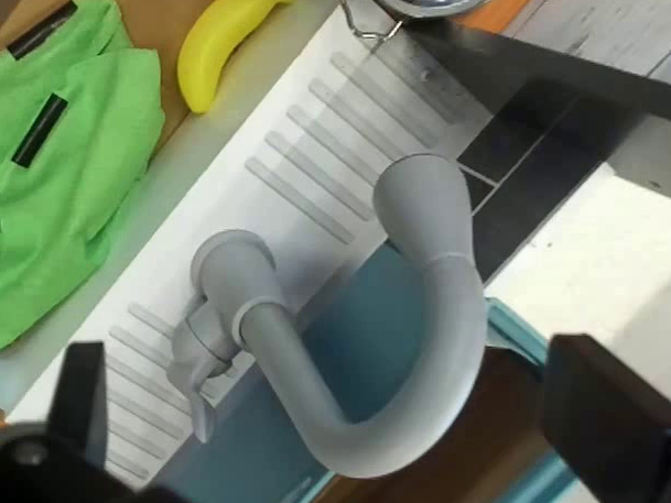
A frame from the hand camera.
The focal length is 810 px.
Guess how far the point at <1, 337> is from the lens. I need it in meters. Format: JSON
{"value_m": 0.505}

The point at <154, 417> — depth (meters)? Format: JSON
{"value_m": 0.507}

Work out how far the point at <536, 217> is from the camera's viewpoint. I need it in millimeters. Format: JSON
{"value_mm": 422}

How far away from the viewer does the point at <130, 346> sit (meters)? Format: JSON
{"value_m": 0.481}

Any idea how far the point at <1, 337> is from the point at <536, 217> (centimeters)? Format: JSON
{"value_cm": 33.4}

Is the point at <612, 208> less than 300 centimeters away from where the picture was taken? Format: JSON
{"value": true}

